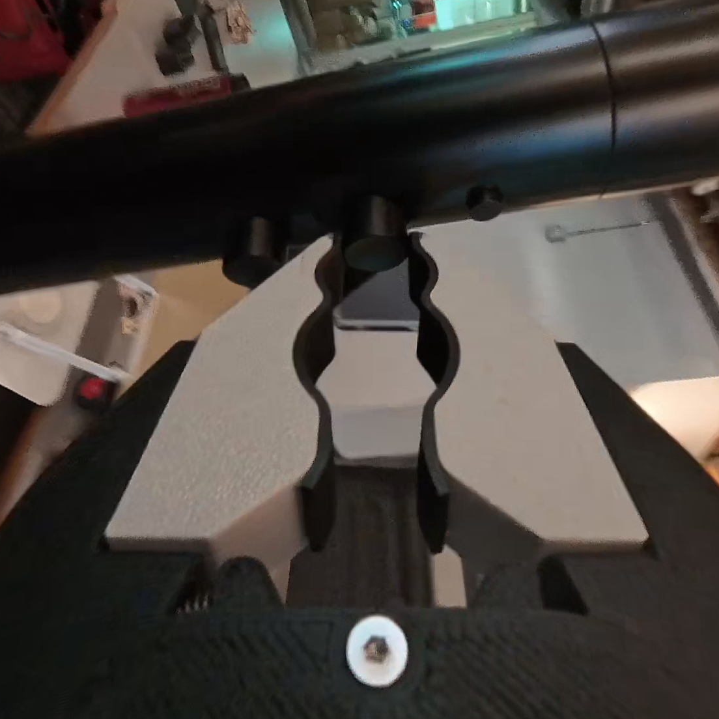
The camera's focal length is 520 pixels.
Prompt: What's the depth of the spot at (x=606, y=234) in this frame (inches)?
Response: Approximately 160.8 in.

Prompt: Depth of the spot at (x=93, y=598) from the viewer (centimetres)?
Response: Approximately 6.3 cm.

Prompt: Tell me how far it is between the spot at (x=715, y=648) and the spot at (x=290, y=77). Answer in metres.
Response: Approximately 2.265 m.

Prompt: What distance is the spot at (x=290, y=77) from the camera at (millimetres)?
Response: Approximately 1969 mm.

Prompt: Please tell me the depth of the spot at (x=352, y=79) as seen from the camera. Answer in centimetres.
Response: Approximately 13.5 cm.

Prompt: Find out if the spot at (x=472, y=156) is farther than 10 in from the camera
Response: No.

